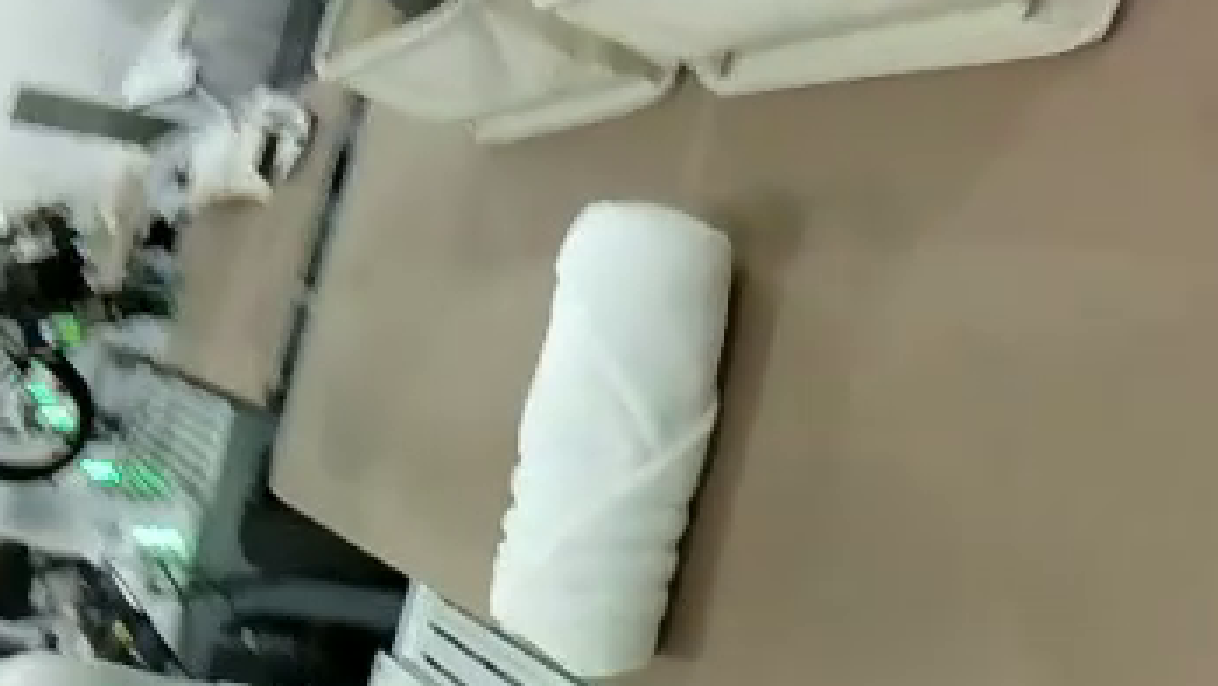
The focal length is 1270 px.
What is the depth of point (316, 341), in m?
1.191
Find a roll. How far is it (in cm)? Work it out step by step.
Location: (621, 411)
Opposite edges: (563, 662), (666, 208)
Apparent size = sqrt((666 - 563)^2 + (662 - 208)^2) = 466 px
True size: about 21.1 cm
Distance = focal length * true size / apparent size = 1270 * 21.1 / 466 = 57.5 cm
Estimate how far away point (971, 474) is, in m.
0.457
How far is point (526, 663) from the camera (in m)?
1.003
